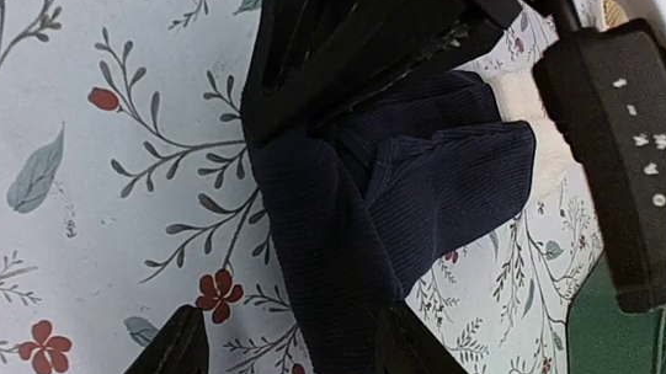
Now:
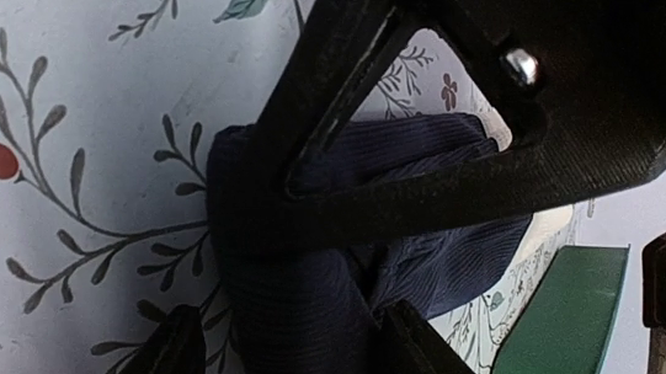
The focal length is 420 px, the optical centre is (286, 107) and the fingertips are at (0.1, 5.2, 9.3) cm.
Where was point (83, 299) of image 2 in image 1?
[160, 190]
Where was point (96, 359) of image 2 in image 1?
[169, 237]
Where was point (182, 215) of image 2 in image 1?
[226, 135]
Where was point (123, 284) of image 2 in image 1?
[188, 181]
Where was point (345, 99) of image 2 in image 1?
[308, 38]
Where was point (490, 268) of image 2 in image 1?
[510, 194]
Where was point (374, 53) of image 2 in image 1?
[318, 5]
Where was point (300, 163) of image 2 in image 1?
[282, 77]
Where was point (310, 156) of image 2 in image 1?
[288, 73]
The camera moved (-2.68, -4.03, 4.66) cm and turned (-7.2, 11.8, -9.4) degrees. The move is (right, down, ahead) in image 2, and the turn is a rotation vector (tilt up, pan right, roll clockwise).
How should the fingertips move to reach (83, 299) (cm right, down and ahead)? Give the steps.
In image 1: (160, 190)
Lens distortion: too large to triangulate
Depth ≈ 7.8 cm
Right of the camera ≈ -4.4 cm
Down from the camera ≈ 4.2 cm
From the fingertips = (right, down, depth) − fingertips = (-4.4, 4.2, 7.8) − (0.1, 5.2, 9.3) = (-4.5, -1.0, -1.5) cm
Between the fingers? maybe
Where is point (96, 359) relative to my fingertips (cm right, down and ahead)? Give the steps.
In image 1: (169, 237)
Lens distortion: too large to triangulate
Depth ≈ 7.8 cm
Right of the camera ≈ -4.4 cm
Down from the camera ≈ 5.9 cm
From the fingertips = (right, down, depth) − fingertips = (-4.4, 5.9, 7.8) − (0.1, 5.2, 9.3) = (-4.5, 0.7, -1.5) cm
Between the fingers? maybe
